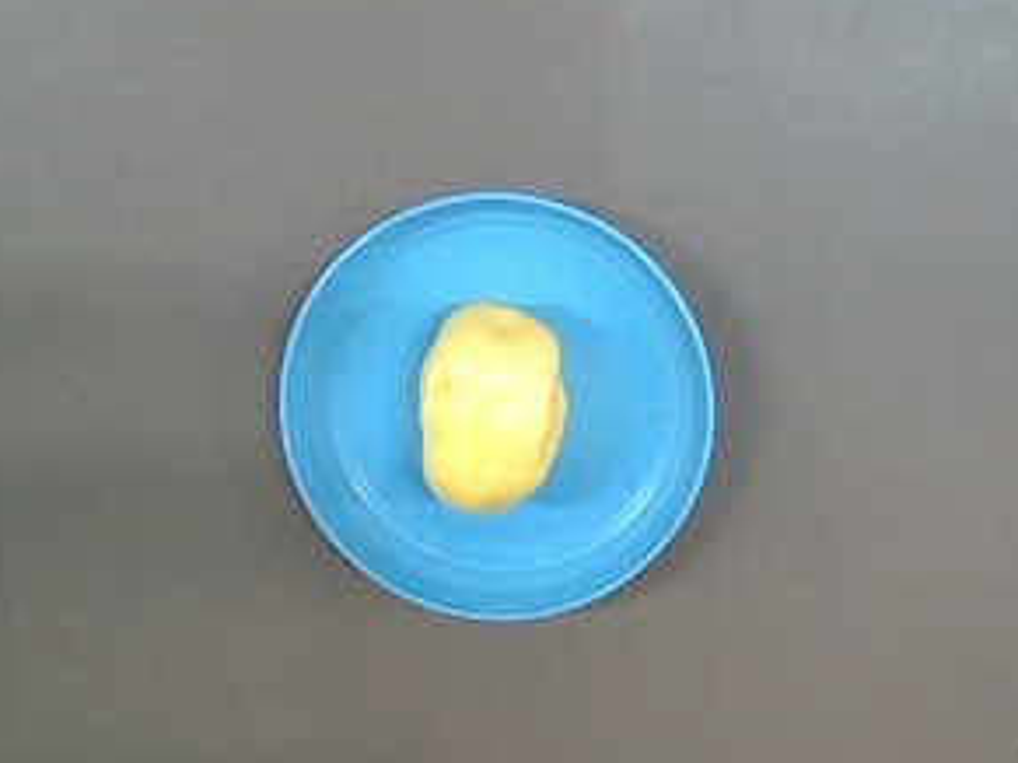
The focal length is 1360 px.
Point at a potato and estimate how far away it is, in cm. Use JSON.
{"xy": [491, 411], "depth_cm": 58.1}
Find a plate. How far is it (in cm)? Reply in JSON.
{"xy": [634, 470], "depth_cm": 63.5}
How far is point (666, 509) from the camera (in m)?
0.630
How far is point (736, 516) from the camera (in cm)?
64.7
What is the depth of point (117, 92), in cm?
62.4
